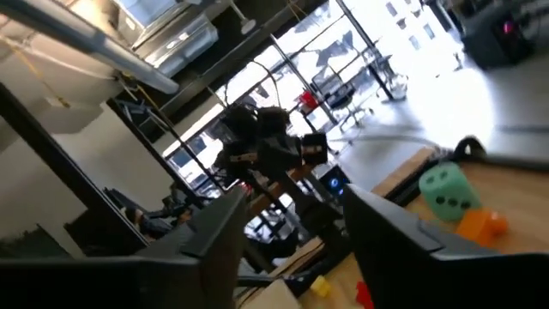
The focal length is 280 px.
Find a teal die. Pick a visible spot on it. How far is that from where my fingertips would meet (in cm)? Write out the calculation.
Where the fingertips would meet: at (301, 201), depth ≈ 10.9 cm
Teal die: at (447, 189), depth ≈ 53.1 cm
Forward = object depth - fingertip depth = 53.1 - 10.9 = 42.2 cm
Right of the fingertips ≈ 31.9 cm
Down from the fingertips ≈ 5.0 cm
Total distance = √(forward² + right² + down²) = √(42.2² + 31.9² + 5.0²) = 53.1 cm
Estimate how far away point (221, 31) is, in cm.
451.6
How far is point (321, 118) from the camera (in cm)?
461.3
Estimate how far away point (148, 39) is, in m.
3.602
